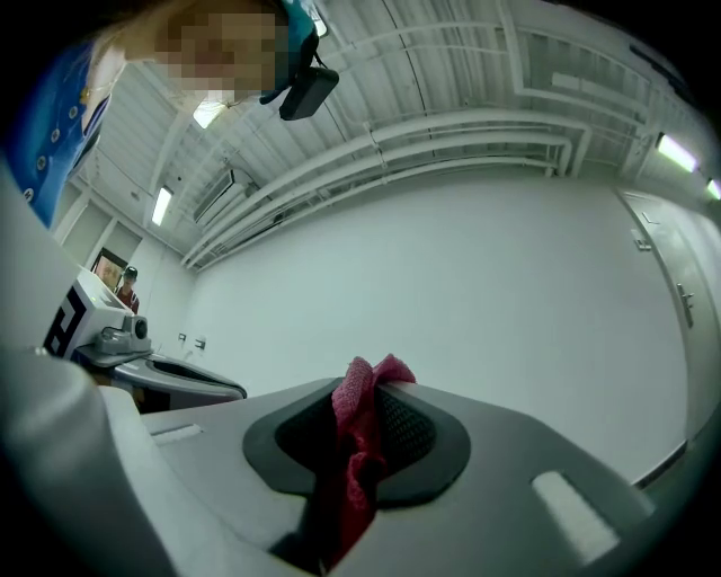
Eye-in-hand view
**From where this photo was taken, how far away is the surface at 356,339?**
~94.8 centimetres

**How far back from the lens is the surface at 371,311?**
~98.6 centimetres

**Estimate depth: the surface at 350,234.**
~134.9 centimetres

**Estimate the distance from the camera to the surface at 207,218.**
~186.8 centimetres

**Which is closest to the camera between the surface at 277,247 and the surface at 424,334?**
the surface at 424,334

**Quick one: depth of the surface at 442,276?**
~89.6 centimetres

